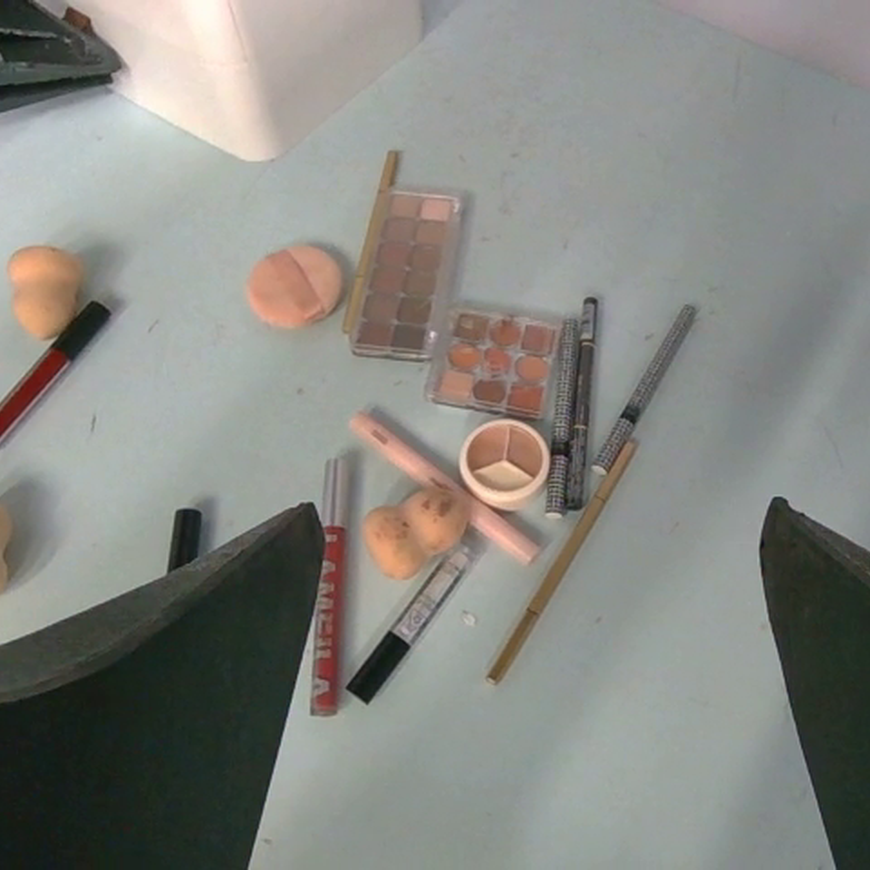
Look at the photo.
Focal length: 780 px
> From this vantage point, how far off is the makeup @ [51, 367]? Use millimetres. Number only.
447
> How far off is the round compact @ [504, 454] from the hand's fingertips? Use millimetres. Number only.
282
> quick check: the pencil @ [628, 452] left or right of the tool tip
right
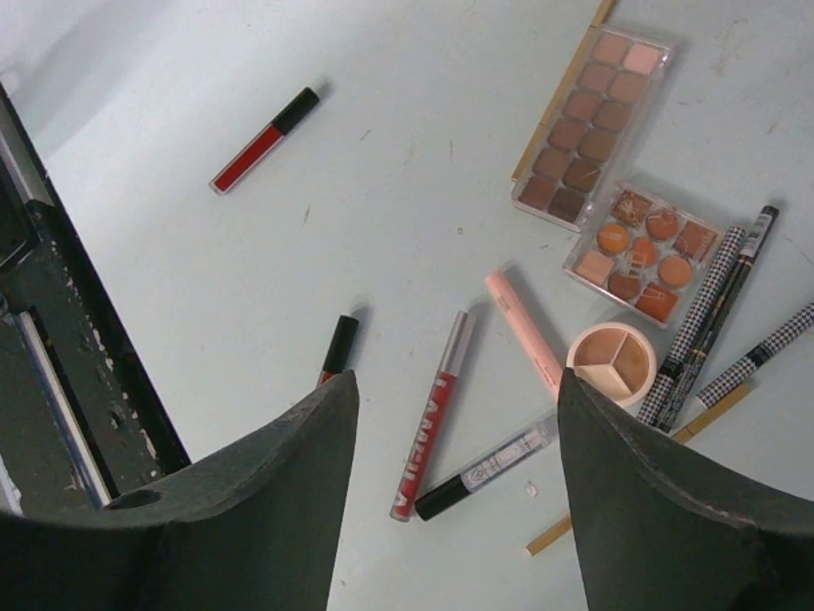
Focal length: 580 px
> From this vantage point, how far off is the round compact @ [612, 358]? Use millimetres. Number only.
326
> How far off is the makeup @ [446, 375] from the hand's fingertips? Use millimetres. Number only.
202
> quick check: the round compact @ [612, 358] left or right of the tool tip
right
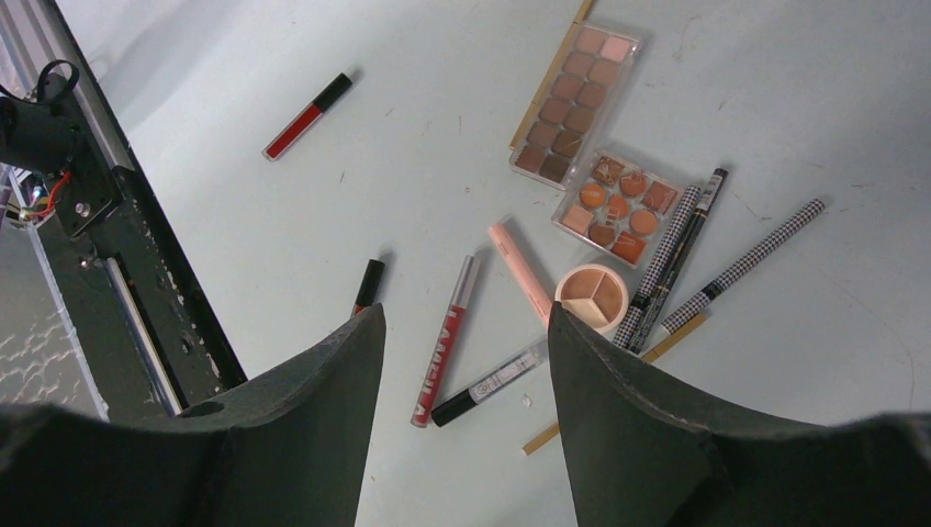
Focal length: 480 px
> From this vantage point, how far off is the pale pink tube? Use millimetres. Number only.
339
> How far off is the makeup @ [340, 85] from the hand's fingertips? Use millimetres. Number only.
341
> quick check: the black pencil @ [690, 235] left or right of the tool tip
right
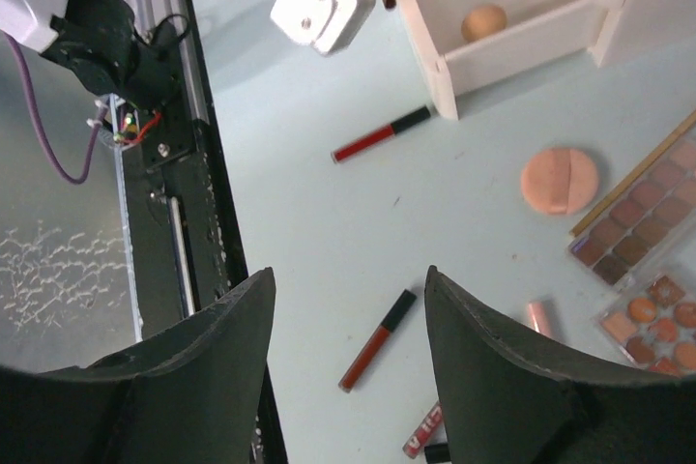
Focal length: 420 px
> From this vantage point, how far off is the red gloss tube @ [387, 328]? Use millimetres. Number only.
361
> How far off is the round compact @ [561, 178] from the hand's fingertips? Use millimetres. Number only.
265
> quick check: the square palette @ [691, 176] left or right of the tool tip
right
